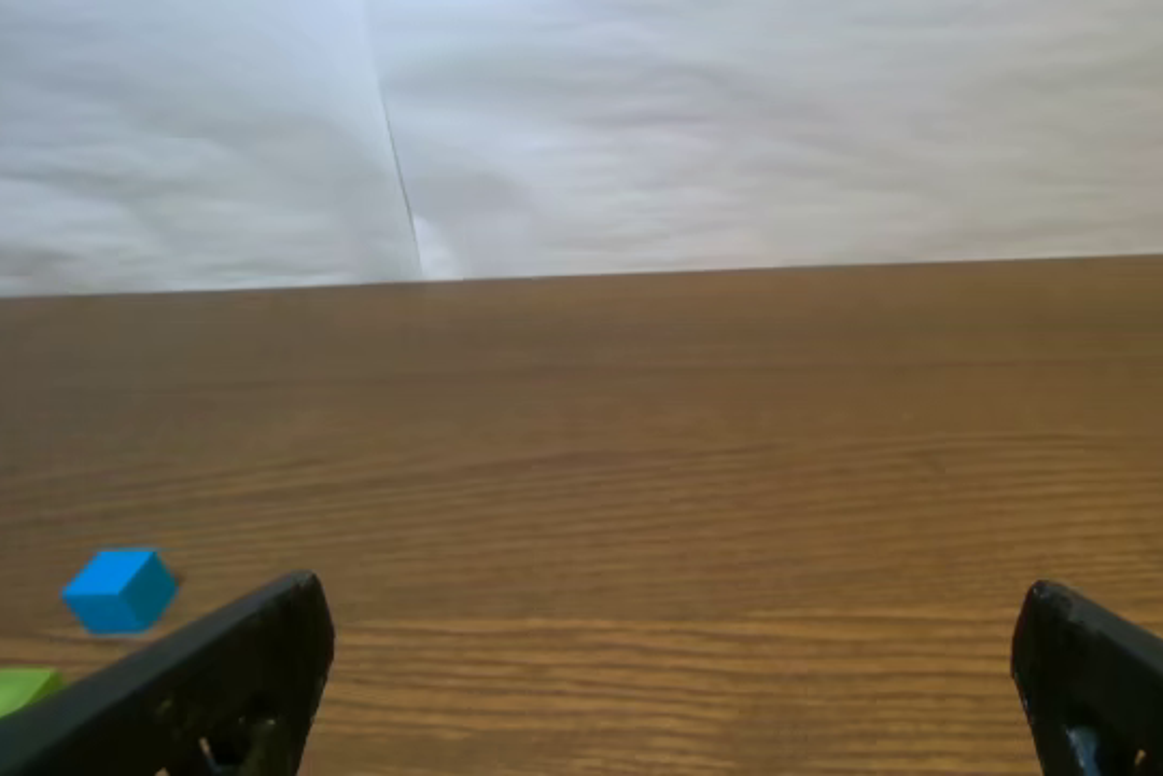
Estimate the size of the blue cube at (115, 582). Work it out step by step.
Physical size ≈ 4.2 cm
Edges: (95, 554), (147, 628)
Size in pixels = √((147 - 95)² + (628 - 554)²) = 90 px
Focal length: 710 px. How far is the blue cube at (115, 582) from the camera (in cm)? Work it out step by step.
Distance = focal length × physical size / size in pixels = 710 × 4.2 / 90 = 33.1 cm
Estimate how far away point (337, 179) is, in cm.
59.5
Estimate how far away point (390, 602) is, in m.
0.327
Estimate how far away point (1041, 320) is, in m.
0.523
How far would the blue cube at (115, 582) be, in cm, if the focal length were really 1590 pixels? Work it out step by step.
Distance = focal length × physical size / size in pixels = 1590 × 4.2 / 90 = 74.2 cm
